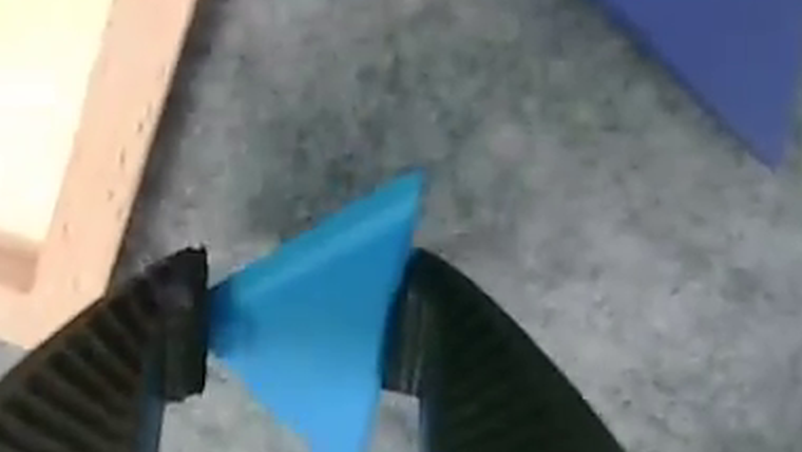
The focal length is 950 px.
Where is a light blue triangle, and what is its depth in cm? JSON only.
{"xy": [317, 343], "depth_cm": 11.9}
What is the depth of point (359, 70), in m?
0.126
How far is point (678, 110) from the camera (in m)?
0.128
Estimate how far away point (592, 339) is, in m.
0.142
